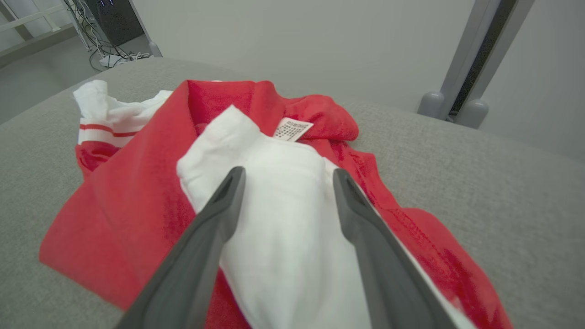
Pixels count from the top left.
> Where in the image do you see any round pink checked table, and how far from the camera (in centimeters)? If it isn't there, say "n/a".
n/a
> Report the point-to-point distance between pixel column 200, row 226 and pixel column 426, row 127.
In the real scene, pixel column 200, row 226 and pixel column 426, row 127 are separated by 23 cm, point to point.
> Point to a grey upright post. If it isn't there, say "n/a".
column 472, row 50
